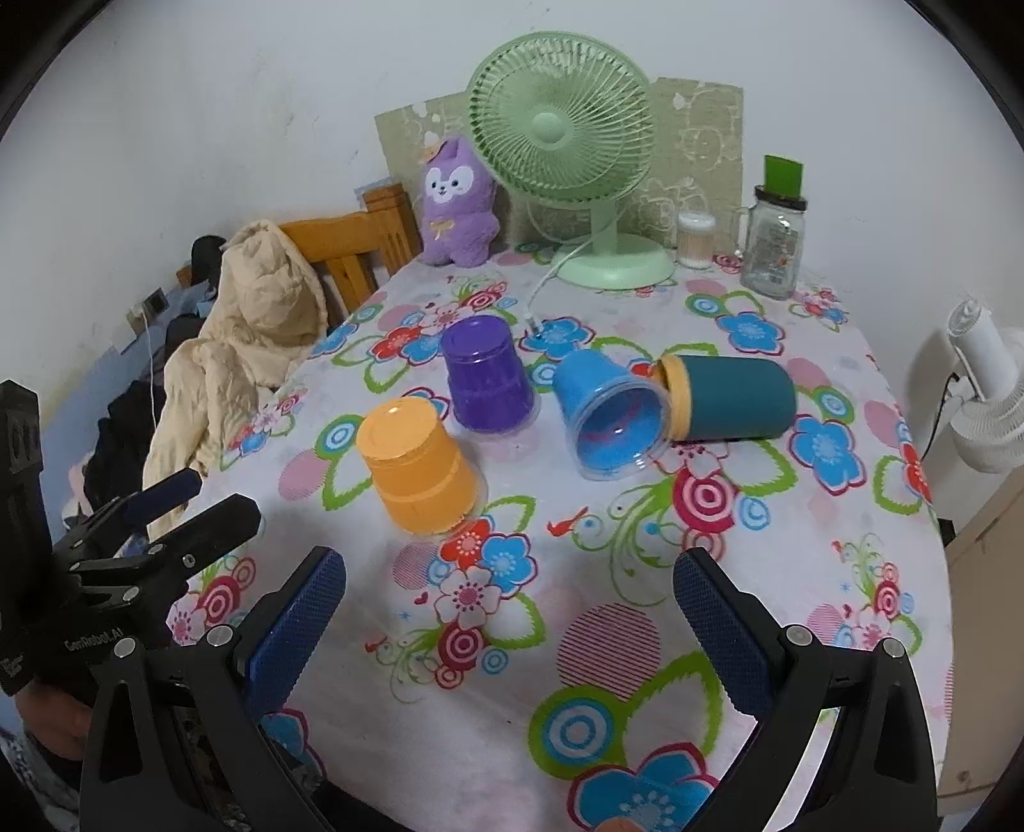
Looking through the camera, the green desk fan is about 282 mm away.
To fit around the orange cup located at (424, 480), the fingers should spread 57 mm.
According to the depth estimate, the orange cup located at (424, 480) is 229 mm from the camera.
